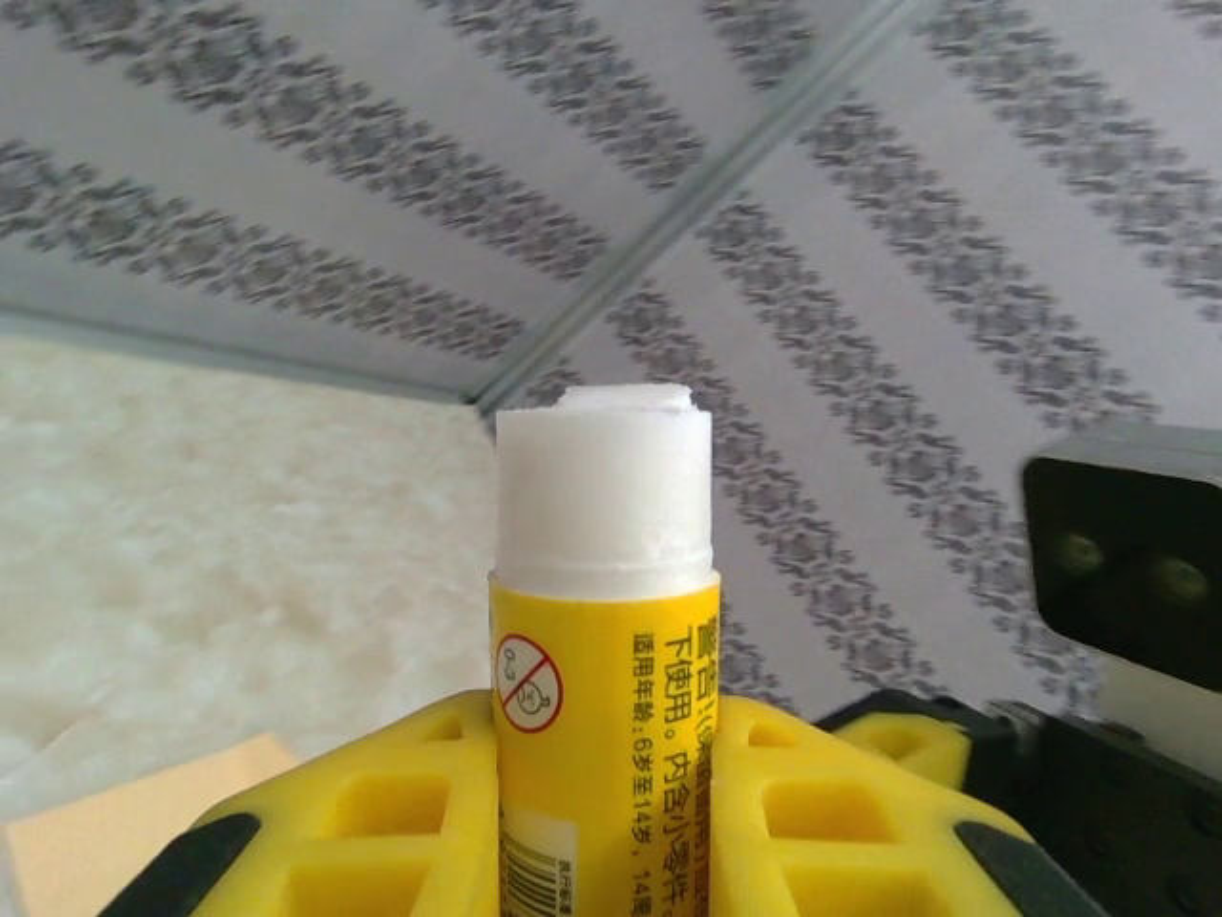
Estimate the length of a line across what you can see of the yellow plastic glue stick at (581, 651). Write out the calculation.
True size: about 2.3 cm
Edge pixels: (493, 651), (716, 651)
Apparent size = 716 - 493 = 223 px
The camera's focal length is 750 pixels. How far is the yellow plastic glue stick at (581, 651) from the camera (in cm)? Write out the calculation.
Depth = focal length * true size / apparent size = 750 * 2.3 / 223 = 7.7 cm
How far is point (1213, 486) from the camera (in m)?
0.121
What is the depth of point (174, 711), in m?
0.395
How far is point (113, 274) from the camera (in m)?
0.518
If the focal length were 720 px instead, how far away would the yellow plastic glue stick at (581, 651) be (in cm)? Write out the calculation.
Depth = focal length * true size / apparent size = 720 * 2.3 / 223 = 7.4 cm
